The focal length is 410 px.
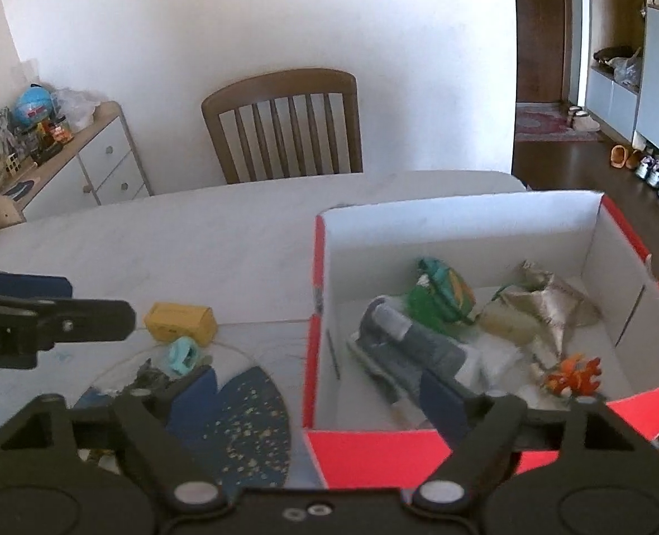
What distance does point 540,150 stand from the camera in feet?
7.32

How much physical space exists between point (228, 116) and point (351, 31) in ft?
1.49

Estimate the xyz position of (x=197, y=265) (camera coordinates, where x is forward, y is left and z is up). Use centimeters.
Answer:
(51.8, 16.9, 0.3)

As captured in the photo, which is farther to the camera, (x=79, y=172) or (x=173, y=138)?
(x=173, y=138)

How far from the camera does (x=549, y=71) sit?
2.54 metres

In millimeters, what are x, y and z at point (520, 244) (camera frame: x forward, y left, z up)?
(381, -189, 23)

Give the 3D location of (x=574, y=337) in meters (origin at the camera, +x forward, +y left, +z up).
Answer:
(0.346, -0.237, -0.066)

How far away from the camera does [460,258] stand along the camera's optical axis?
0.39 m

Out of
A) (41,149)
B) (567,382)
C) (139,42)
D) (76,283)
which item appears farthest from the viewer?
(139,42)

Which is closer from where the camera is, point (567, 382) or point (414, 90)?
point (567, 382)

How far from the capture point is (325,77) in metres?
1.09

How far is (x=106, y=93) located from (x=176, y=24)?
0.35m

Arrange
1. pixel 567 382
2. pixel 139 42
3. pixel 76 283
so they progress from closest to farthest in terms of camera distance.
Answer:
pixel 567 382, pixel 76 283, pixel 139 42

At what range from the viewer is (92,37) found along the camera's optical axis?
1.04 meters

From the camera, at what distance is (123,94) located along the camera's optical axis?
3.876ft

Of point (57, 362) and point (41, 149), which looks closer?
point (57, 362)

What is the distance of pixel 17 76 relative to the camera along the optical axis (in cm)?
103.9

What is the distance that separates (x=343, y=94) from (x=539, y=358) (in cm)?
98.1

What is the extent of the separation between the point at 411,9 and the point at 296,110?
0.47m

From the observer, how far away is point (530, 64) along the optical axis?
2517 mm

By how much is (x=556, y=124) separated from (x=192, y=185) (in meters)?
2.40

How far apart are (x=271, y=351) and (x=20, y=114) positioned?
128.2 cm

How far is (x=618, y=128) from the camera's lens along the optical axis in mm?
2134
